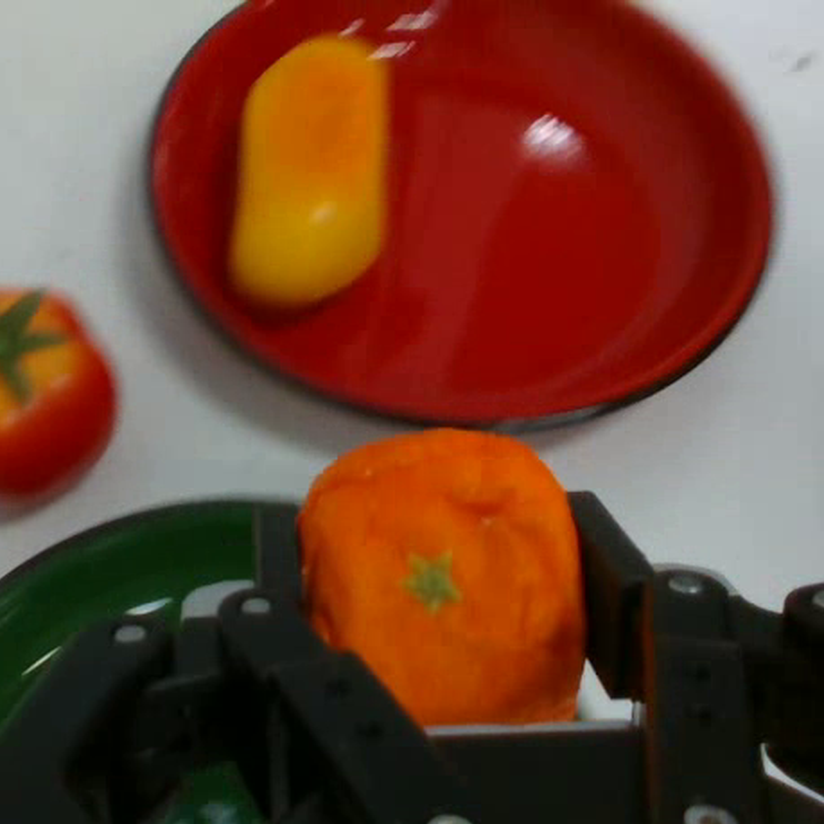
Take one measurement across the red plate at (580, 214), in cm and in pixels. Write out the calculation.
Physical span ≈ 22.6 cm
Opposite edges: (155, 211), (771, 211)
Span in the image = 771 - 155 = 616 px
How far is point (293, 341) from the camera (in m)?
0.407
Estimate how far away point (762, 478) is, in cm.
39.0
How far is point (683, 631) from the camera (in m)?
0.130
